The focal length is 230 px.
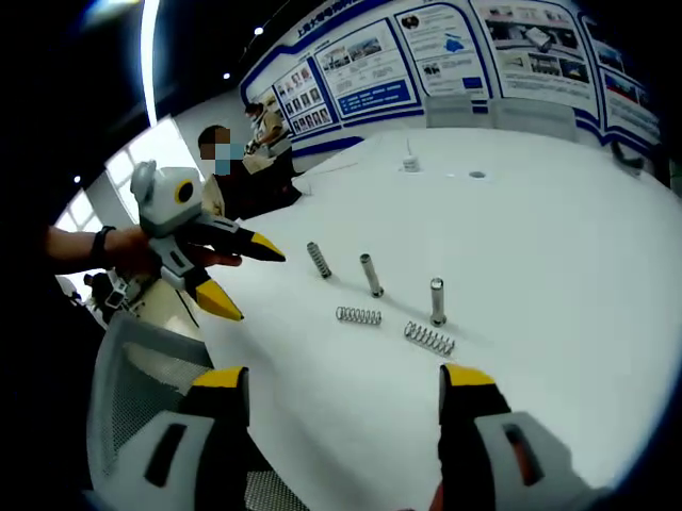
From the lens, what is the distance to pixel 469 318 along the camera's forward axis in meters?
0.196

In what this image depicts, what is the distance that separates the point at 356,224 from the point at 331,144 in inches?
121.22

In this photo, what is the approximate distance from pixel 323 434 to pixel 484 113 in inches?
90.01

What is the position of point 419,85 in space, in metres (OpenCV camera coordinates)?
(0.720, -1.726, 1.573)

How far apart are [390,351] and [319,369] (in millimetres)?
76

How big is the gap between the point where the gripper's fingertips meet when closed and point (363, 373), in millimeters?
83

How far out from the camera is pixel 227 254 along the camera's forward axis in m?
0.253

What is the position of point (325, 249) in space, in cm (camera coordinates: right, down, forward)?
(-3.3, -2.4, 37.8)

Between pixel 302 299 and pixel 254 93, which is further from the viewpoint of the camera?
pixel 254 93

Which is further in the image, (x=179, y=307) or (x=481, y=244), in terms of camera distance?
(x=179, y=307)

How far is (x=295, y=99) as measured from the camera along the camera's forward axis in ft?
8.779

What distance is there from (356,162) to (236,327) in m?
0.670

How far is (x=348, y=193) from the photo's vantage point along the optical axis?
535 mm

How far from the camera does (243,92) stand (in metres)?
3.210

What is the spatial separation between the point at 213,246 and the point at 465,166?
0.549 metres

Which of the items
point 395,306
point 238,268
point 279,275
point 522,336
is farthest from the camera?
point 238,268

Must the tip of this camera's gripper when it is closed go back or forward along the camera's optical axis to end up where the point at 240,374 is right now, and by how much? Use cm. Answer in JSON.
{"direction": "back", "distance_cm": 3.4}

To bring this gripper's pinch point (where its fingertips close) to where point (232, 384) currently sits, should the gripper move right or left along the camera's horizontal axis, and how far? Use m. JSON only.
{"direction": "left", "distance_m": 0.054}

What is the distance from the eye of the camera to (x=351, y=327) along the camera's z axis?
243 mm

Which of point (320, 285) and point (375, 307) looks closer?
point (375, 307)

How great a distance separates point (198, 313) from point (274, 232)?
25.6cm

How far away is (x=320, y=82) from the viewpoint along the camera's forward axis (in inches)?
86.89

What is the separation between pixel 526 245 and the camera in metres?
0.227

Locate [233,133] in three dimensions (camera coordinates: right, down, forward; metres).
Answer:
(-2.258, -2.649, 3.593)

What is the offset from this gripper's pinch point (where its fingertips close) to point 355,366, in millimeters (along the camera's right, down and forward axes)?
(6, 40, 78)

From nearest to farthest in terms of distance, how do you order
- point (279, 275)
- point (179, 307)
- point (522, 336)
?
point (522, 336) < point (279, 275) < point (179, 307)

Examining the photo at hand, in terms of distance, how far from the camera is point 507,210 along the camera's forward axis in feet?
0.955
